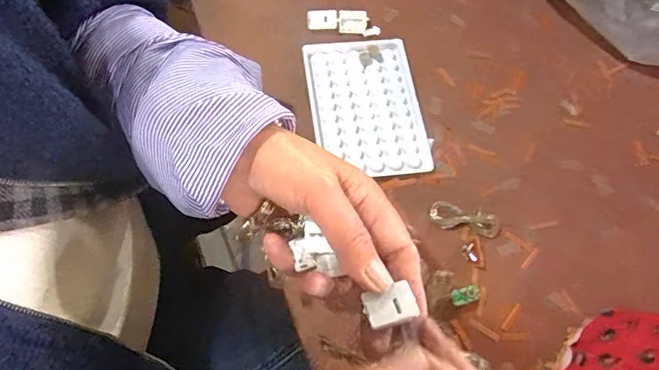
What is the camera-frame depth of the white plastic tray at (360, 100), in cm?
38.9
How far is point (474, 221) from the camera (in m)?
0.348
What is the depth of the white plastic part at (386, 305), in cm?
23.8
